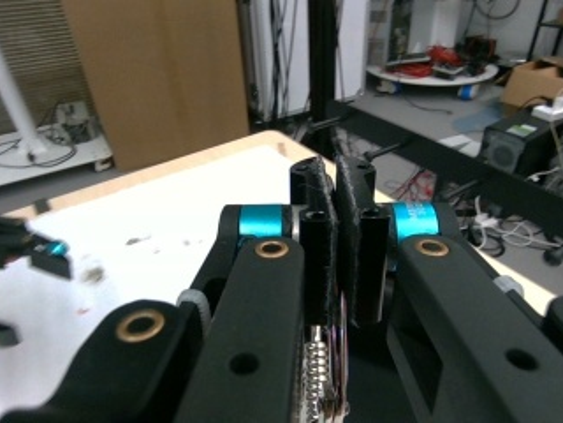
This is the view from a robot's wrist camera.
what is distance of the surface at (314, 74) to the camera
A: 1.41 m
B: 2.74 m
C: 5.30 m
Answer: A
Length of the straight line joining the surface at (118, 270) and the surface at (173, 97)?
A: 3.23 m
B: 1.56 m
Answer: B
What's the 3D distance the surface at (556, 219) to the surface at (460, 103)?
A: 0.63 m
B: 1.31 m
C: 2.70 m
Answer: C
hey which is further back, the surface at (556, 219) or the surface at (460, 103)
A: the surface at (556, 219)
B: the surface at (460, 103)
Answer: B
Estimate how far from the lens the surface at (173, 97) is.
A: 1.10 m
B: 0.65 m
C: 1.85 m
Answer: C
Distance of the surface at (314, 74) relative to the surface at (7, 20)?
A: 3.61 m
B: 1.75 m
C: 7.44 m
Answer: B
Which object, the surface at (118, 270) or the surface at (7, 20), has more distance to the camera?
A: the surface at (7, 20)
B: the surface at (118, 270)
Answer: A
